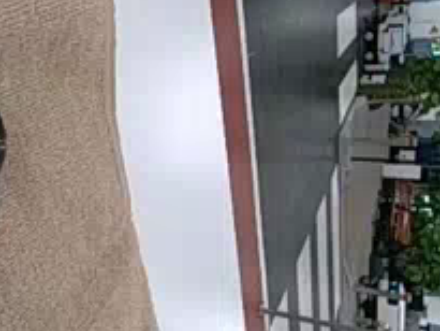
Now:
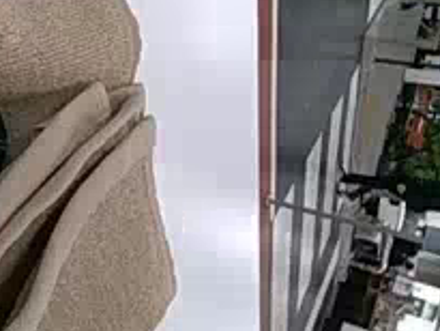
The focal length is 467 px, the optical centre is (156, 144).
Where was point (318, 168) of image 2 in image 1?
[310, 272]
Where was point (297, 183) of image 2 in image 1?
[289, 289]
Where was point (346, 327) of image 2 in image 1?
out of view
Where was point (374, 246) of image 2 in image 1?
out of view
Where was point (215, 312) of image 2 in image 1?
out of view
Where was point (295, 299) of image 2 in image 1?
out of view
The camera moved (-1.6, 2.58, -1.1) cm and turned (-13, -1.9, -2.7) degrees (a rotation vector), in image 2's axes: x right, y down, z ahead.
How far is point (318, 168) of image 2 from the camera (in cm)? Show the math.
Same point in image 1: (310, 272)
Lens distortion: small
With the camera's turn undone = (310, 272) rotated by (13, 1.9, 2.7) degrees = (318, 171)
Parallax in y = 171 - 168 = 3 px, too small to triangulate
Depth by eye ≈ 499.8 cm
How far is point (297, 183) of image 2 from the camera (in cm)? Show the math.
Same point in image 1: (289, 289)
Lens distortion: small
With the camera's turn undone = (289, 289) rotated by (13, 1.9, 2.7) degrees = (295, 186)
Parallax in y = 186 - 183 = 3 px, too small to triangulate
Depth by eye ≈ 437.5 cm
